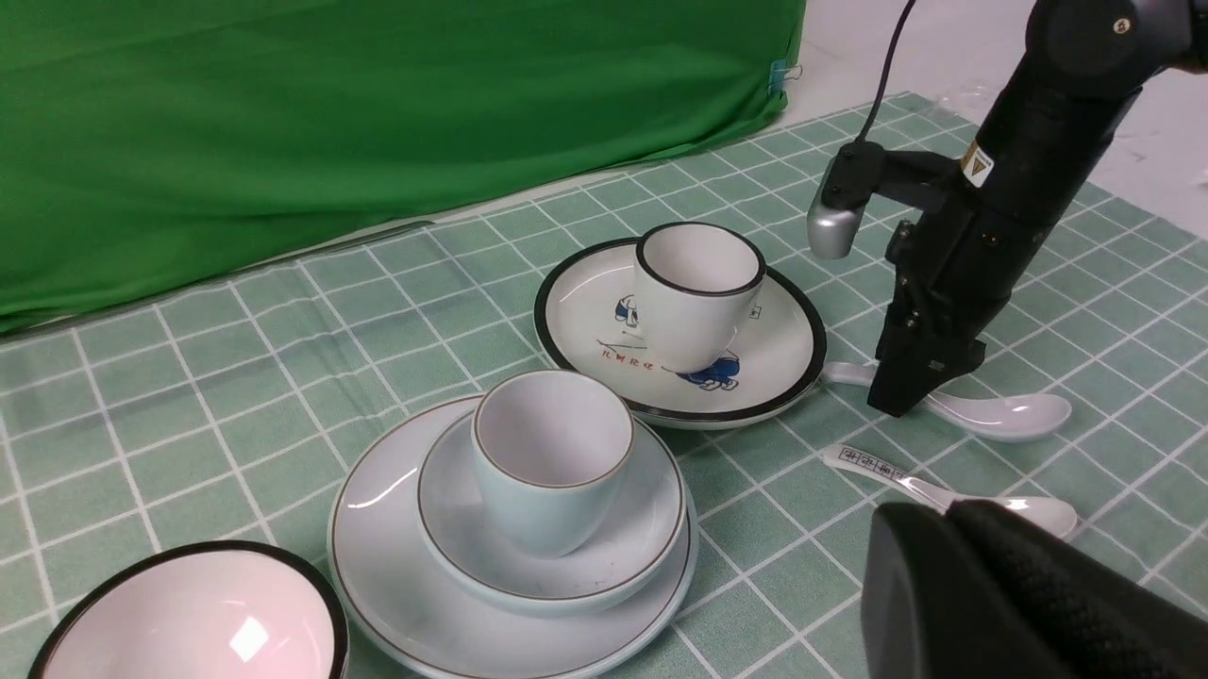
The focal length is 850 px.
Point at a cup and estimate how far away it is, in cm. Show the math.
Location: (551, 425)
Edges: (553, 370), (553, 557)
Size in pixels = 557 - 370 = 187 px
Actual size ≈ 8.9 cm
Depth = focal length * actual size / size in pixels = 850 * 8.9 / 187 = 40.5 cm
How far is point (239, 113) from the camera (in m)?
0.540
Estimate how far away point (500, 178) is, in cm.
68.6
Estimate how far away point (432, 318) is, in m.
0.566
